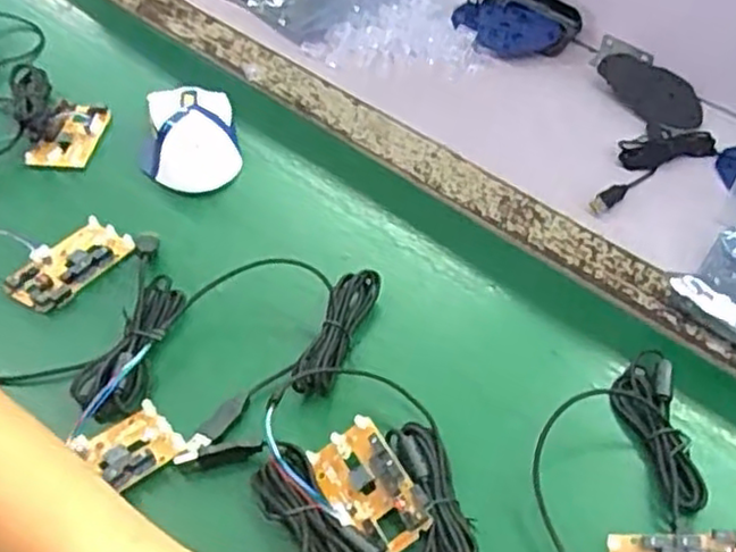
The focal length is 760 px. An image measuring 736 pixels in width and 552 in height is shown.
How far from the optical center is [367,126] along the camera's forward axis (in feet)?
2.237

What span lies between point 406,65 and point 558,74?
0.501 ft

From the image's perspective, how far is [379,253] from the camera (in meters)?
0.581

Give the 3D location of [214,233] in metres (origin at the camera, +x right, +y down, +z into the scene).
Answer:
(-0.113, -0.032, 0.604)

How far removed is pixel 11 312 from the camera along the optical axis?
54.7 centimetres

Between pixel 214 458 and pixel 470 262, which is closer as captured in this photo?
pixel 214 458

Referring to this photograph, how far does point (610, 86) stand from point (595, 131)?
0.266ft

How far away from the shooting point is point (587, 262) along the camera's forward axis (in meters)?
0.560

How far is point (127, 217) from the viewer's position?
618mm

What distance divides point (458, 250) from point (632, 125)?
0.800 feet

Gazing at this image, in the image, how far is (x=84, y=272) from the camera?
1.858 ft

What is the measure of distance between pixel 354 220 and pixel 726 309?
28.8 cm

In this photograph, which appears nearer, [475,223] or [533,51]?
[475,223]

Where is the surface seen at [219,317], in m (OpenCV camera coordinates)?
(-0.097, 0.029, 0.536)

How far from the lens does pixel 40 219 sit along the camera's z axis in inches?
25.30

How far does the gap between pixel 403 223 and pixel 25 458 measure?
0.340m

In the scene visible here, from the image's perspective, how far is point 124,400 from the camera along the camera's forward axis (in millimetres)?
481

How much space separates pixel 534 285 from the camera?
1.799ft

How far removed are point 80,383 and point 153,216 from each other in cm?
16.5

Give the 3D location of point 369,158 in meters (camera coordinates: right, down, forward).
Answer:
(0.005, -0.100, 0.660)

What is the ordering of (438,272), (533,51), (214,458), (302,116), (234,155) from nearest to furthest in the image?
(214,458)
(438,272)
(234,155)
(302,116)
(533,51)

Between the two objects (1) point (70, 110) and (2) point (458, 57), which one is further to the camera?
(2) point (458, 57)

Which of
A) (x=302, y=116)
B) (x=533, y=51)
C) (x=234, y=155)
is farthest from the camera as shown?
(x=533, y=51)
